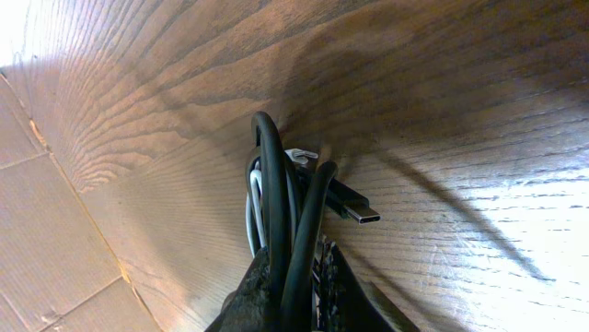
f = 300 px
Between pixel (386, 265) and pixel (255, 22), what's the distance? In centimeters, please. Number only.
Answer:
11.8
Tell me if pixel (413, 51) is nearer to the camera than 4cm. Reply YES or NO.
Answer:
NO.
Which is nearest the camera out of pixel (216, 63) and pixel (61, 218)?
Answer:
pixel (216, 63)
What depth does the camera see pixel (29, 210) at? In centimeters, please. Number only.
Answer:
70.5
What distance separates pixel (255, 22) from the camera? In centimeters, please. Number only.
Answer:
12.2
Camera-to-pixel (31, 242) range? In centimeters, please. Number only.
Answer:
70.0
